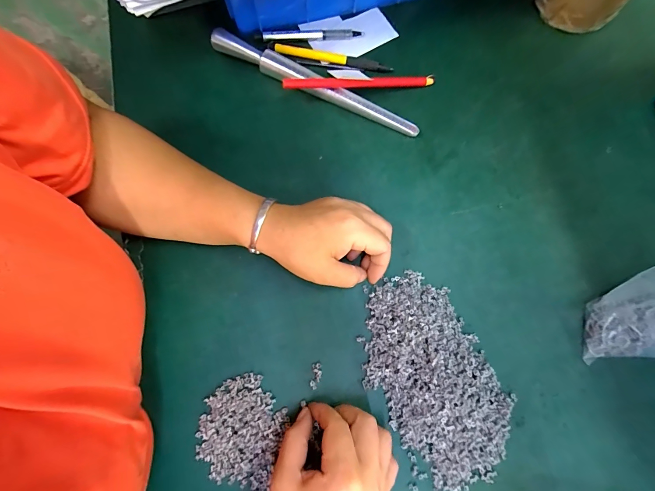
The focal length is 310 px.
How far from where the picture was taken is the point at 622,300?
0.279 metres

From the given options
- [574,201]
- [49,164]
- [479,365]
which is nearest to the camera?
[49,164]

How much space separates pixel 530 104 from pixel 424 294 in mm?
246

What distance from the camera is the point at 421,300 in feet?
0.963

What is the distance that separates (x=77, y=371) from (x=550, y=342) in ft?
1.238

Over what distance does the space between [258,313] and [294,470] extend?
128 millimetres

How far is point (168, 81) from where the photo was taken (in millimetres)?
340

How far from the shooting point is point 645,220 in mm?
321

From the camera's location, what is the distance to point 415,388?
0.275m

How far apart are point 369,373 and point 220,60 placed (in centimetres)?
37.1

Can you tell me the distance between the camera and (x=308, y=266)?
0.256 m

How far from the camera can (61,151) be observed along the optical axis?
0.196 m

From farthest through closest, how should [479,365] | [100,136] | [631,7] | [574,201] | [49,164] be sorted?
[631,7] → [574,201] → [479,365] → [100,136] → [49,164]

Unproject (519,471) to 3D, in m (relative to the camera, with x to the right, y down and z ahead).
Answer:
(0.167, 0.197, 0.273)

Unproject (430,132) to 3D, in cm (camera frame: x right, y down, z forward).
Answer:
(11.1, -12.2, 33.9)

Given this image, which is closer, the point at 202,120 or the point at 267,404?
the point at 267,404

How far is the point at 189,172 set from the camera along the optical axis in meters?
0.268

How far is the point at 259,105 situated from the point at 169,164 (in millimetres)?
133

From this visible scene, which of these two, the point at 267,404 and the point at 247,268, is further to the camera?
the point at 247,268

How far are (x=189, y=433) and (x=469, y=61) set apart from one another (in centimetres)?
47.4

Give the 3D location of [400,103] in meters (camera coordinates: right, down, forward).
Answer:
(0.080, -0.155, 0.344)

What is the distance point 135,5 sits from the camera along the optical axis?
0.264 metres

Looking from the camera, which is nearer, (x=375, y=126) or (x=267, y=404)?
(x=267, y=404)
